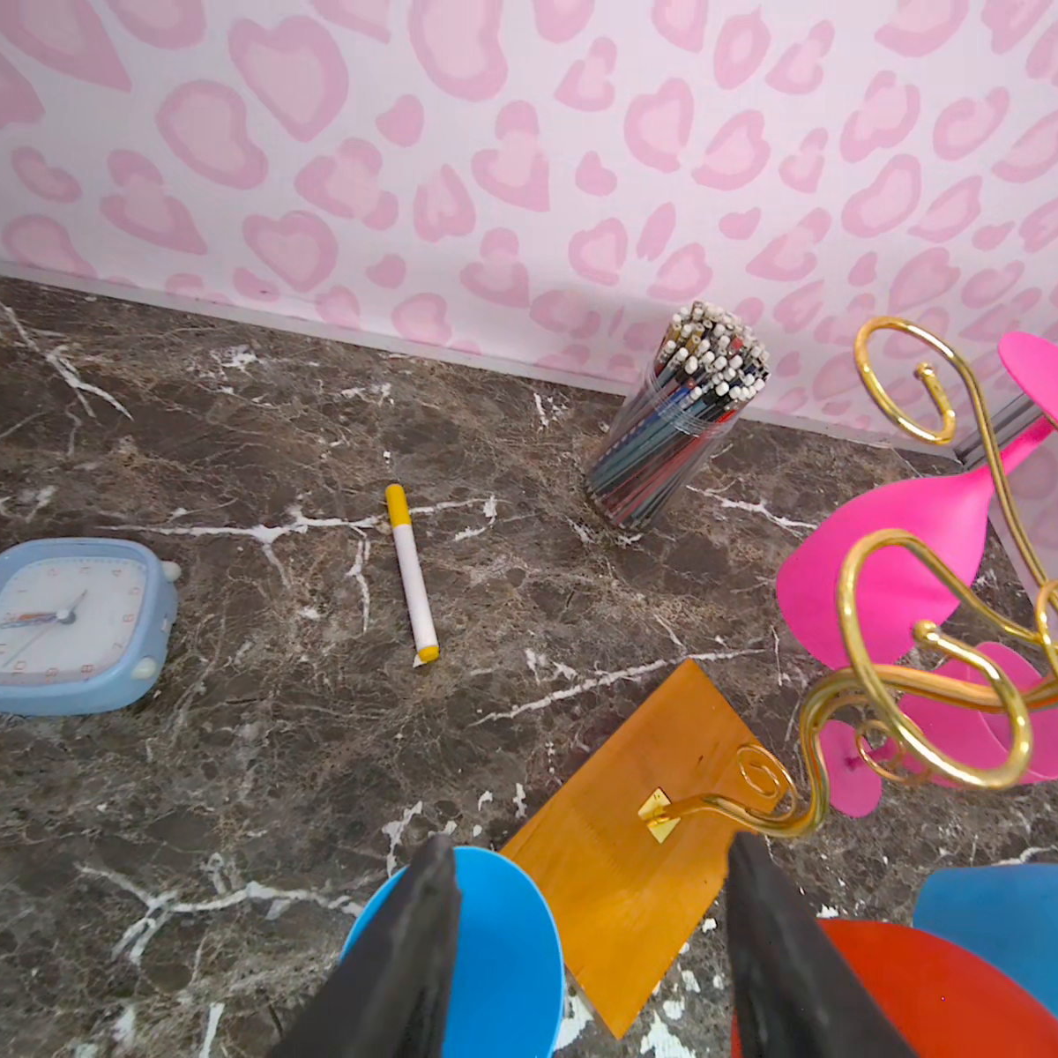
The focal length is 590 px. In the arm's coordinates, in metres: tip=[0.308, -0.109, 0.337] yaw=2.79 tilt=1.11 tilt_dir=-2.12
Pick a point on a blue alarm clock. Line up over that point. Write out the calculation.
Blue alarm clock: pixel (60, 637)
Spot straight below the gripper: (378, 948)
Offset right in the image ≈ -0.198 m
Offset up in the image ≈ 0.134 m
Image right, in the arm's axes = (cos(yaw), sin(yaw)) = (cos(2.79), sin(2.79)) = (-0.939, 0.344)
Image up, in the arm's axes = (-sin(yaw), cos(yaw)) = (-0.344, -0.939)
Move = offset right × image right + offset up × image up = -0.198 × (-0.939, 0.344) + 0.134 × (-0.344, -0.939) = (0.140, -0.194) m
Target = tip + move = (0.308, -0.109) + (0.140, -0.194) = (0.448, -0.303) m
Length of the move = √(0.140² + (-0.194)²) = 0.239 m
Lined up before moving (within 0.02 m)? 0.239 ≥ 0.02, so no
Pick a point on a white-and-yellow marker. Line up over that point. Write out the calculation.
White-and-yellow marker: pixel (395, 490)
Spot straight below the gripper: (378, 948)
Offset right in the image ≈ -0.042 m, ignoring height (the point only appears right of the landing spot because of the viewpoint)
Offset up in the image ≈ 0.288 m
Image right, in the arm's axes = (cos(yaw), sin(yaw)) = (cos(2.79), sin(2.79)) = (-0.939, 0.344)
Image up, in the arm's axes = (-sin(yaw), cos(yaw)) = (-0.344, -0.939)
Move = offset right × image right + offset up × image up = -0.042 × (-0.939, 0.344) + 0.288 × (-0.344, -0.939) = (-0.060, -0.285) m
Target = tip + move = (0.308, -0.109) + (-0.060, -0.285) = (0.248, -0.394) m
Length of the move = √((-0.060)² + (-0.285)²) = 0.291 m
Lined up before moving (within 0.02 m)? 0.291 ≥ 0.02, so no
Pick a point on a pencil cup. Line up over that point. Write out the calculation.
Pencil cup: pixel (677, 416)
Spot straight below the gripper: (378, 948)
Offset right in the image ≈ 0.146 m
Offset up in the image ≈ 0.309 m
Image right, in the arm's axes = (cos(yaw), sin(yaw)) = (cos(2.79), sin(2.79)) = (-0.939, 0.344)
Image up, in the arm's axes = (-sin(yaw), cos(yaw)) = (-0.344, -0.939)
Move = offset right × image right + offset up × image up = 0.146 × (-0.939, 0.344) + 0.309 × (-0.344, -0.939) = (-0.243, -0.240) m
Target = tip + move = (0.308, -0.109) + (-0.243, -0.240) = (0.065, -0.349) m
Length of the move = √((-0.243)² + (-0.240)²) = 0.342 m
Lined up before moving (within 0.02 m)? 0.342 ≥ 0.02, so no
